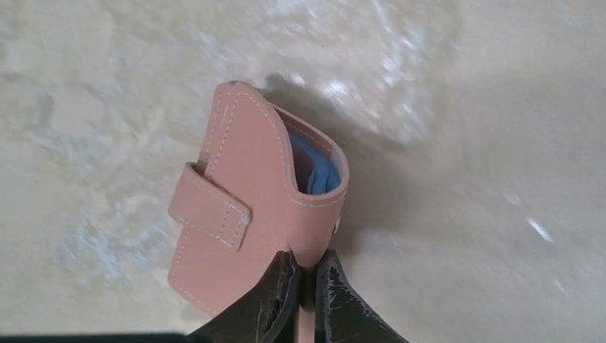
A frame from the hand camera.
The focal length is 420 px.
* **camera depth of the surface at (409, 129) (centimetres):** 14.8
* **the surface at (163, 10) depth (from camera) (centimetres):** 17.2
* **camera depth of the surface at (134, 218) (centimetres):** 20.4
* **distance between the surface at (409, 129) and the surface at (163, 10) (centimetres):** 10.7
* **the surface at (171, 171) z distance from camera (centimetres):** 19.0
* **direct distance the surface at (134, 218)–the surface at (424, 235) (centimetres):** 13.5
